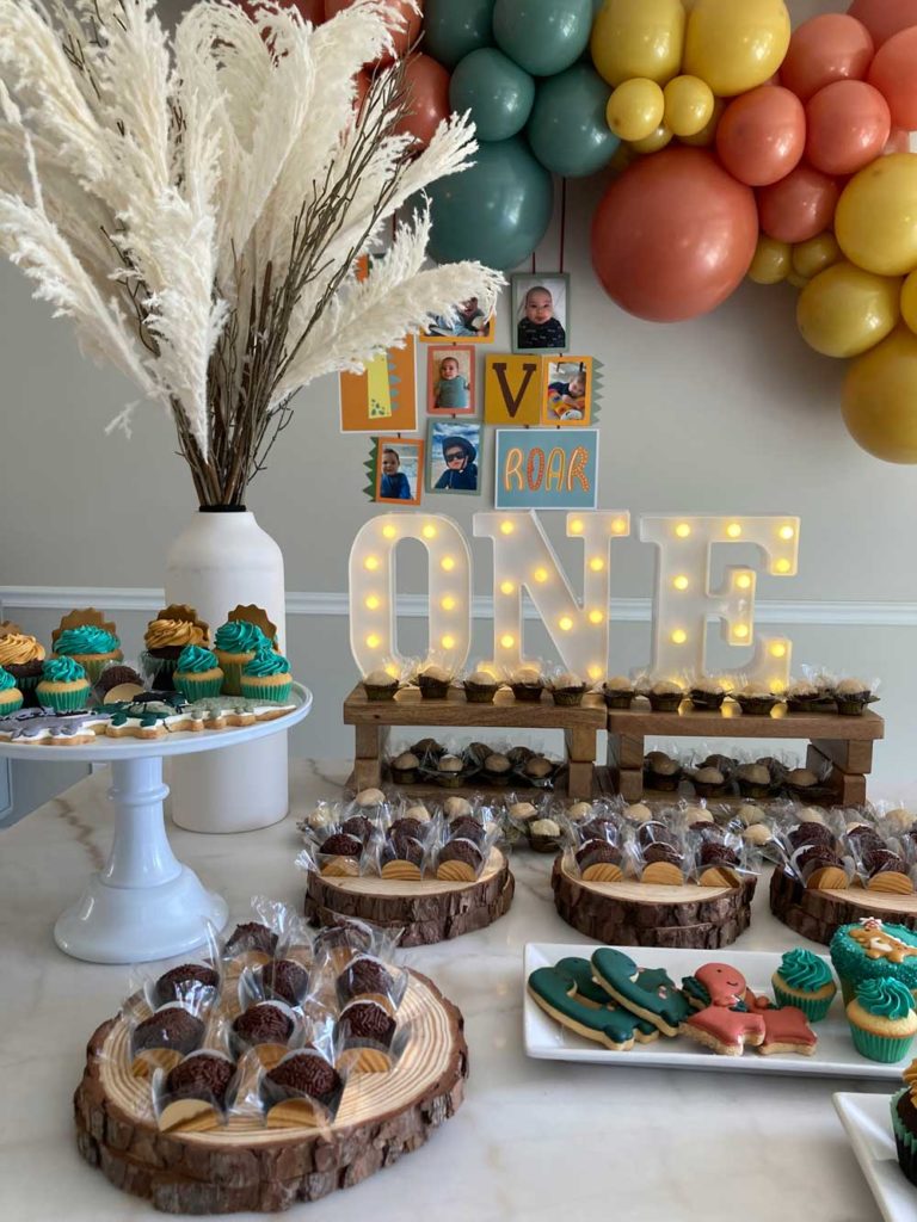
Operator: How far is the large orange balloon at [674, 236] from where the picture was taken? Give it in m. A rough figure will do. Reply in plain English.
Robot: Measured from the camera, the large orange balloon at [674, 236] is 2.2 m away.
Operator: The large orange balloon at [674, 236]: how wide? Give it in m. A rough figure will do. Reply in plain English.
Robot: The span of the large orange balloon at [674, 236] from edge to edge is 0.3 m.
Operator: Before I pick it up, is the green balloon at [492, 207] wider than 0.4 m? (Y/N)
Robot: N
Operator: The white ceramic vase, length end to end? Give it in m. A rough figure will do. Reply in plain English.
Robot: The physical length of the white ceramic vase comes to roughly 0.4 m.
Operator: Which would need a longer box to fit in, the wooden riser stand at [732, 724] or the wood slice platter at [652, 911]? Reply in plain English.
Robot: Of the two objects, the wooden riser stand at [732, 724] and the wood slice platter at [652, 911], the larger is the wooden riser stand.
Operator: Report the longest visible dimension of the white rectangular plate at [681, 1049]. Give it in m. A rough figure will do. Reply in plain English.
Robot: The real-world length of the white rectangular plate at [681, 1049] comes to approximately 0.4 m.
